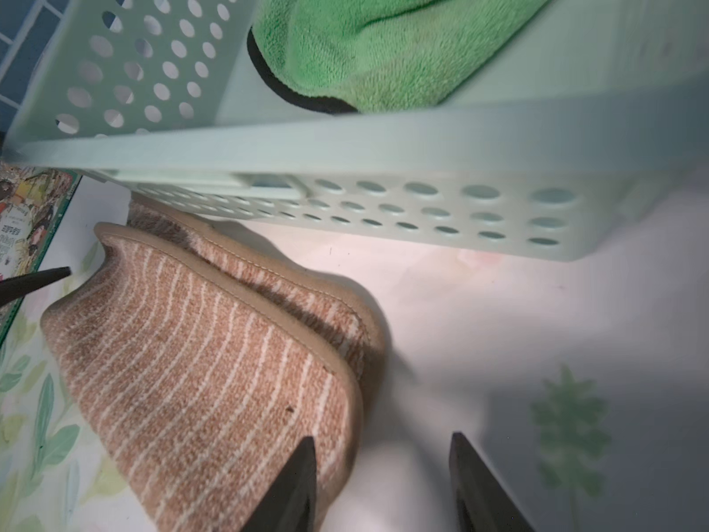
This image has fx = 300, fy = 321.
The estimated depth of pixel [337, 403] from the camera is 5 in.
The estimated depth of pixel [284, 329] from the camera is 5 in.
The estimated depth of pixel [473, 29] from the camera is 5 in.
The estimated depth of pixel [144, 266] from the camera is 8 in.
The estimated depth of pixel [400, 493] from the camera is 4 in.
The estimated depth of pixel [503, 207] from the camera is 3 in.
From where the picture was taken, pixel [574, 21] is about 5 in away.
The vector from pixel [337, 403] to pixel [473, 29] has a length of 6 in.
